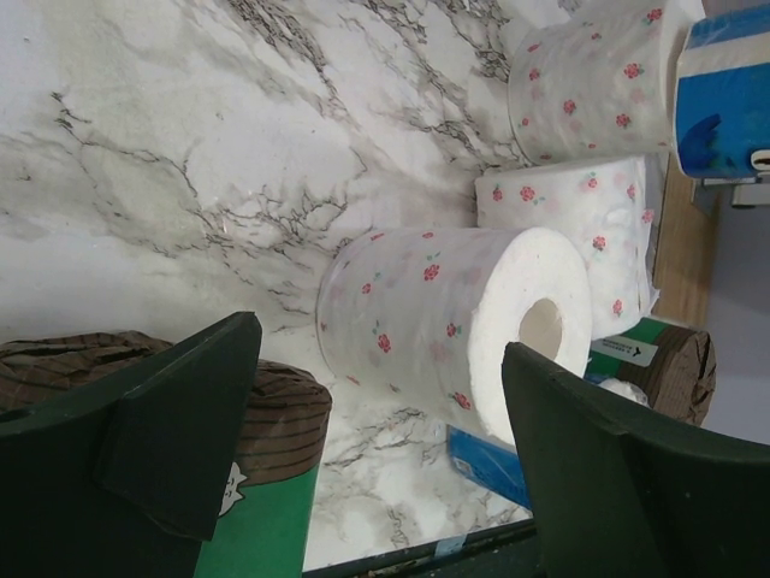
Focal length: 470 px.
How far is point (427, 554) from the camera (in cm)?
37.7
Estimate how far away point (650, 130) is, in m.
0.326
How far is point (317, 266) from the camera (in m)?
0.274
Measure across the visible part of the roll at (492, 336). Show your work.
Real size ~ 15.2 cm
Edge pixels: (319, 336), (590, 336)
Apparent size = 590 - 319 = 271 px
